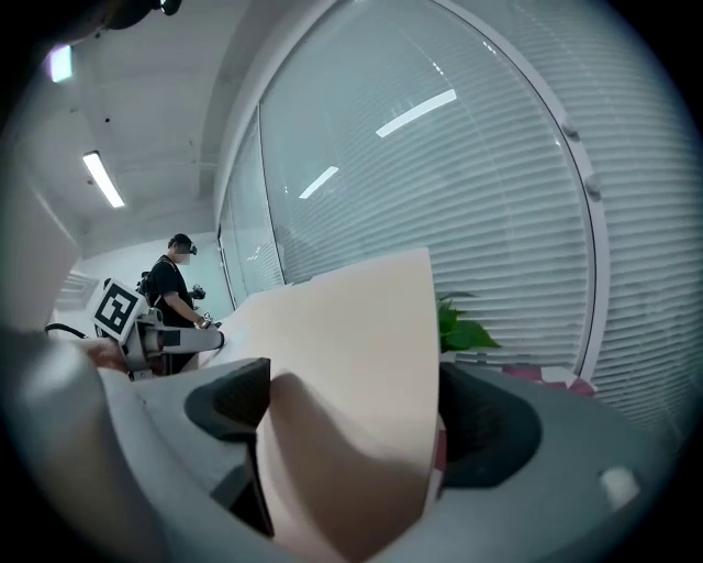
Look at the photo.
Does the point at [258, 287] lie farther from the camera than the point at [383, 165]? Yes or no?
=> yes
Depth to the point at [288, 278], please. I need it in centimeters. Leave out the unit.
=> 82.6
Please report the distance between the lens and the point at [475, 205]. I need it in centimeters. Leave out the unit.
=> 25.9
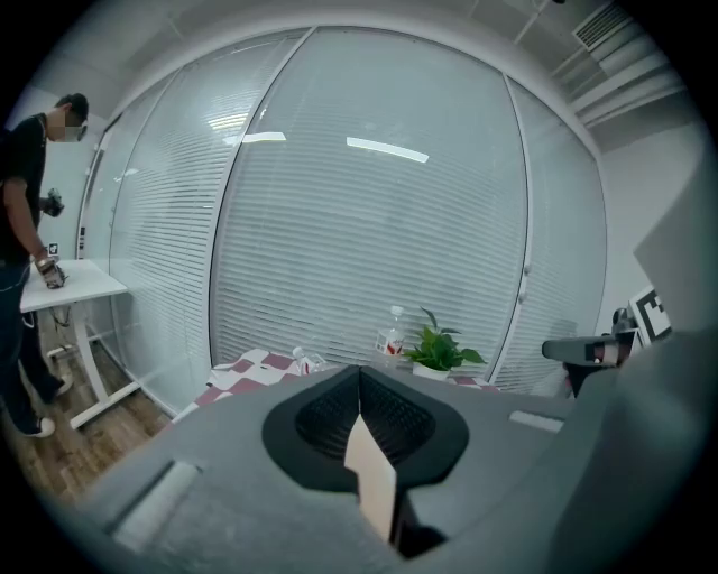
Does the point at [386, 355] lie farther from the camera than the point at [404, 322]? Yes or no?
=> no
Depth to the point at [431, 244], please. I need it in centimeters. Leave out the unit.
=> 47.2
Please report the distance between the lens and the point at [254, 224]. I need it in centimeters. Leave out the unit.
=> 45.6
